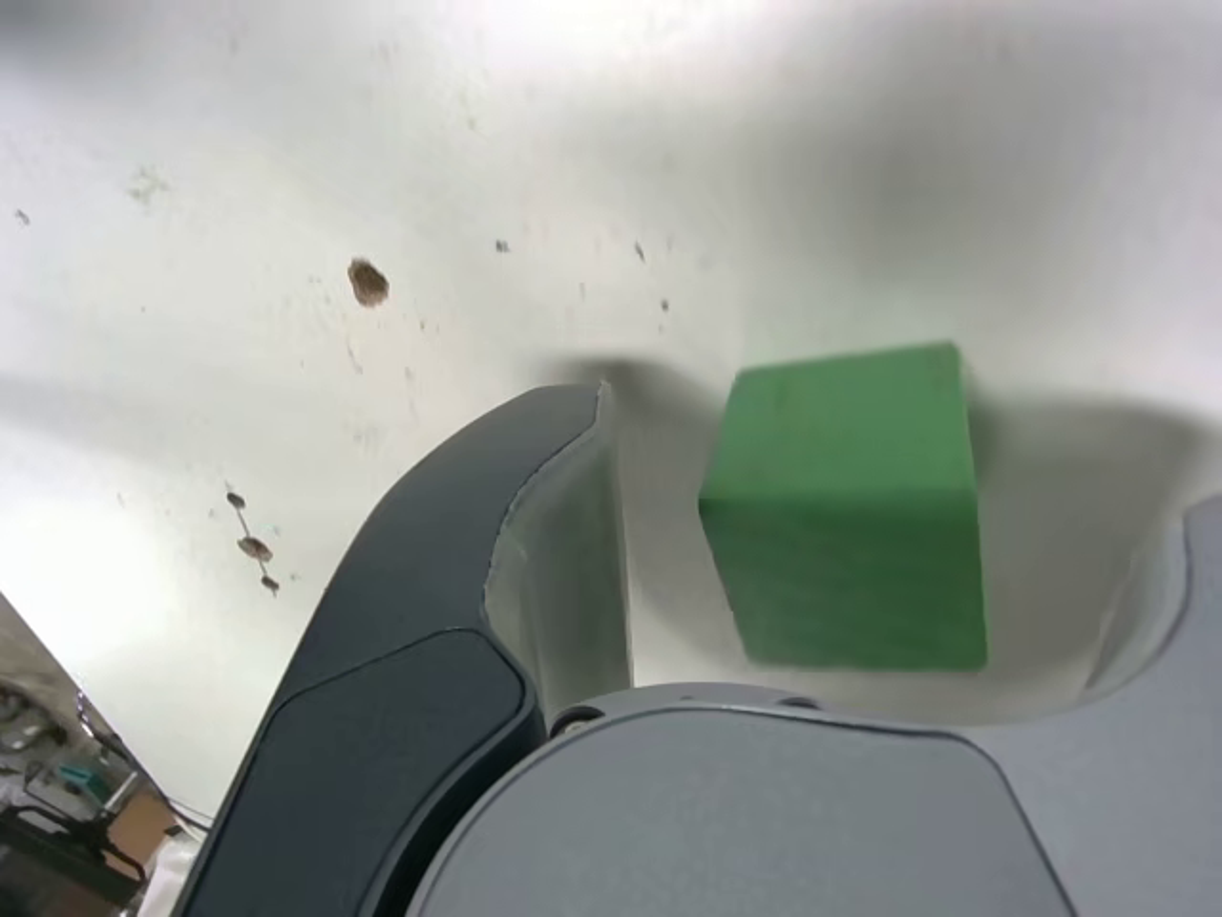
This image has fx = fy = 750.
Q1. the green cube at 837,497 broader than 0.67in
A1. Yes

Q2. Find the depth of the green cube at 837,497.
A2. Somewhere near 0.108m.

